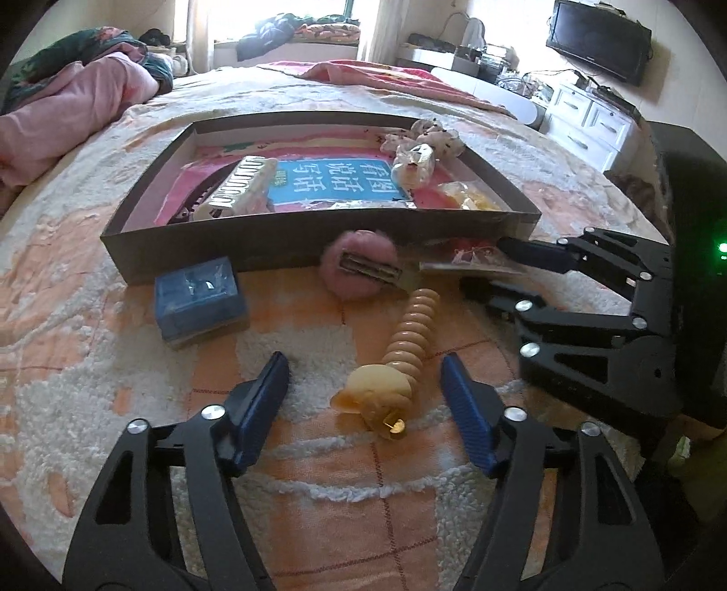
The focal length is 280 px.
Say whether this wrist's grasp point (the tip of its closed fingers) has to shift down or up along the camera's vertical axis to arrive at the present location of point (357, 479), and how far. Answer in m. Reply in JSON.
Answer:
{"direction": "down", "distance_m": 0.035}

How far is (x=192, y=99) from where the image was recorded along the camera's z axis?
19.06 inches

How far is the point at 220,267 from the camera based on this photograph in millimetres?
120

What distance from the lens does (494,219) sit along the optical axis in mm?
168

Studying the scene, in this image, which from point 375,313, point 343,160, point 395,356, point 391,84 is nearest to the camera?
point 395,356

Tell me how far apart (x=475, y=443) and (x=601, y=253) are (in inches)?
5.41

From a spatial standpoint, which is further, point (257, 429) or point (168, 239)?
point (168, 239)

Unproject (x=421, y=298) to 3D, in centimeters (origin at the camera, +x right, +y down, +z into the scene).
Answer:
(2.8, 0.4, 13.3)

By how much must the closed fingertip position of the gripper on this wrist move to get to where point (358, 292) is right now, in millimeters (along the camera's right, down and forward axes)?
(-2, -33, 6)

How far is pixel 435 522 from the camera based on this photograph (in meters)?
0.076

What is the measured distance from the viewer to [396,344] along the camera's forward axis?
117mm

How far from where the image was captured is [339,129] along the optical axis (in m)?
0.301

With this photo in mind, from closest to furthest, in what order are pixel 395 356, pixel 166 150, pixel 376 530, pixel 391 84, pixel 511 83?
pixel 376 530, pixel 395 356, pixel 166 150, pixel 391 84, pixel 511 83

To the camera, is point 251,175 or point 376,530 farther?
point 251,175

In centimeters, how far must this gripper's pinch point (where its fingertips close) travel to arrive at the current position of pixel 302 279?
5.7

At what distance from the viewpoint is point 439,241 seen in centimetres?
17.0

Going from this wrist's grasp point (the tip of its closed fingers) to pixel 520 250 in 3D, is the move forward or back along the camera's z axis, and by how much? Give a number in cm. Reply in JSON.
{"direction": "forward", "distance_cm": 3.2}

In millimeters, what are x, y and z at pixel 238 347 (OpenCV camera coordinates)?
(-57, 26, 118)

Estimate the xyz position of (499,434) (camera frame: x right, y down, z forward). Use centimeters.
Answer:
(3.8, 4.0, 6.4)

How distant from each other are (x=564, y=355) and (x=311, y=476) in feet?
0.353

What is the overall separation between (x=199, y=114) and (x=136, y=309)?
1.389 ft

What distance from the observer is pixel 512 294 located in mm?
133

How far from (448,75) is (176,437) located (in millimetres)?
2542

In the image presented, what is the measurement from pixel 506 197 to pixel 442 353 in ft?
0.553

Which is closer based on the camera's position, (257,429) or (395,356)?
(257,429)

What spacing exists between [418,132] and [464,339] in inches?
10.49

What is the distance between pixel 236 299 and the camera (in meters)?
0.114
